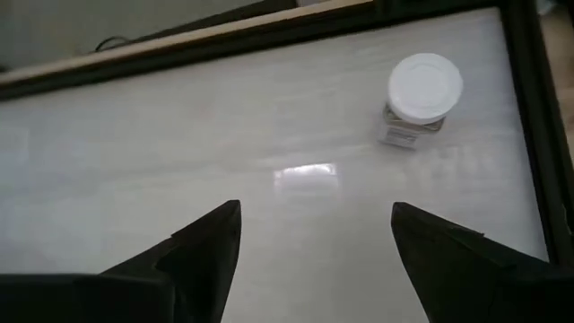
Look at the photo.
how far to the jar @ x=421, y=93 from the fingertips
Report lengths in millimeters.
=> 120 millimeters
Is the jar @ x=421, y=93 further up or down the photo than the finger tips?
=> up
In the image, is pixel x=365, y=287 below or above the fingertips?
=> below
